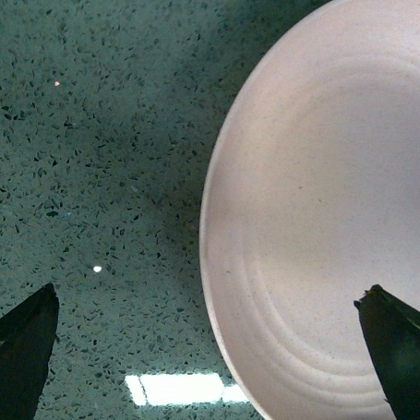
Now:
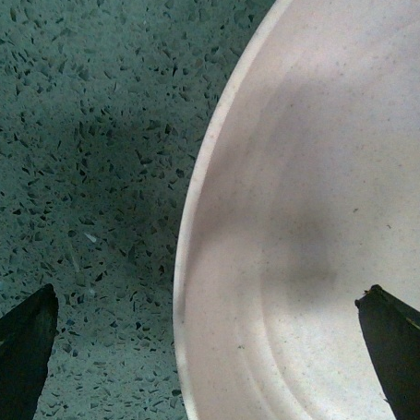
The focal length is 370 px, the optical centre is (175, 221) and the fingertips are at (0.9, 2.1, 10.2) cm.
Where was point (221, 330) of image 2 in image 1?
[217, 258]
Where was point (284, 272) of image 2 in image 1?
[257, 224]
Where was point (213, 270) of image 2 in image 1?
[217, 219]
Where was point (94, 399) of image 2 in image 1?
[122, 310]
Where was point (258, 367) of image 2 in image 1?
[239, 289]
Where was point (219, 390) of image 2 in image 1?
[218, 301]
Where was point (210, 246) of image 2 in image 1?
[216, 195]
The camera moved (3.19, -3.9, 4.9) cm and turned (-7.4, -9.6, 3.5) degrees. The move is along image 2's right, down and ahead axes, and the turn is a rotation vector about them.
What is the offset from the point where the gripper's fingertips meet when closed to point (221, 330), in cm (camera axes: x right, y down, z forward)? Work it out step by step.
Same point in image 1: (217, 258)
Lens distortion: small
Without the rotation = (217, 258) rotated by (7.4, 9.6, -3.5) degrees = (282, 206)
Shift in y = 206 - 330 = -124 px
Pixels from centre = 206 - 221 = -15 px
Depth = (focal length * move down - pixels from centre * move ahead) / shift = (370 * (-3.9) - (-15) * 4.9) / (-124) = (-1443 - (-73.5)) / (-124) = -1369.5 / (-124) = 11.0 cm
Right of the camera = (x - centre x) * depth / focal length = (221 - 175) * 11.0 / 370 = 1.4 cm
Down from the camera = (y - centre y) * depth / focal length = (330 - 221) * 11.0 / 370 = 3.2 cm
Offset = (right, down, depth) - fingertips = (1.4, 3.2, 11.0) - (0.9, 2.1, 10.2) = (0.5, 1.1, 0.8) cm
Between the fingers? maybe
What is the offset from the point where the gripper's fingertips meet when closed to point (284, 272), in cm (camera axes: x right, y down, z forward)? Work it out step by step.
Same point in image 1: (257, 224)
Lens distortion: small
Without the rotation = (257, 224) rotated by (7.4, 9.6, -3.5) degrees = (325, 167)
Shift in y = 167 - 272 = -105 px
Pixels from centre = 167 - 221 = -54 px
Depth = (focal length * move down - pixels from centre * move ahead) / shift = (370 * (-3.9) - (-54) * 4.9) / (-105) = (-1443 - (-264.6)) / (-105) = -1178.4 / (-105) = 11.2 cm
Right of the camera = (x - centre x) * depth / focal length = (284 - 175) * 11.2 / 370 = 3.3 cm
Down from the camera = (y - centre y) * depth / focal length = (272 - 221) * 11.2 / 370 = 1.5 cm
Offset = (right, down, depth) - fingertips = (3.3, 1.5, 11.2) - (0.9, 2.1, 10.2) = (2.4, -0.6, 1.0) cm
Between the fingers? maybe
